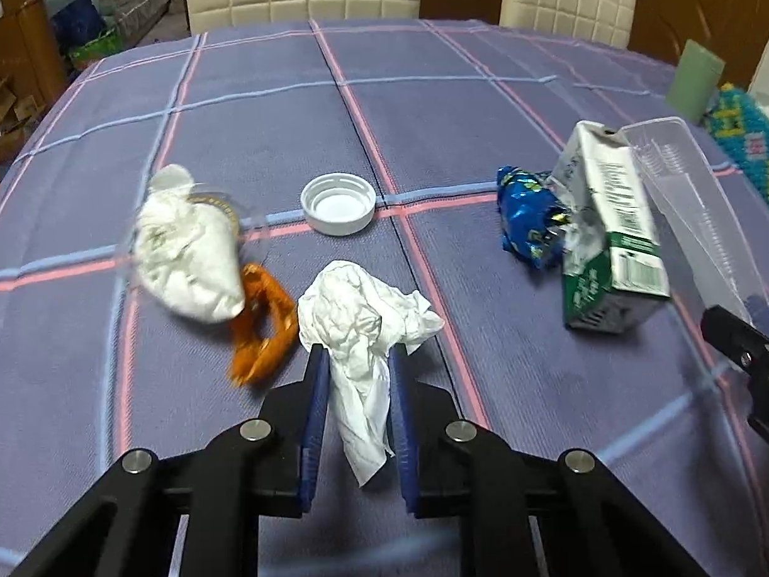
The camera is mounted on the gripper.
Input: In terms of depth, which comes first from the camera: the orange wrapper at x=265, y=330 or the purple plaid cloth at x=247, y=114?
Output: the orange wrapper
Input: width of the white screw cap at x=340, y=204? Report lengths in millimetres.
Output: 40 mm
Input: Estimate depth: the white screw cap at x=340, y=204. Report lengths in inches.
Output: 8.1 in
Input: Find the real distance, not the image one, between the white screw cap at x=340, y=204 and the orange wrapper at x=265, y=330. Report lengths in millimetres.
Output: 81 mm
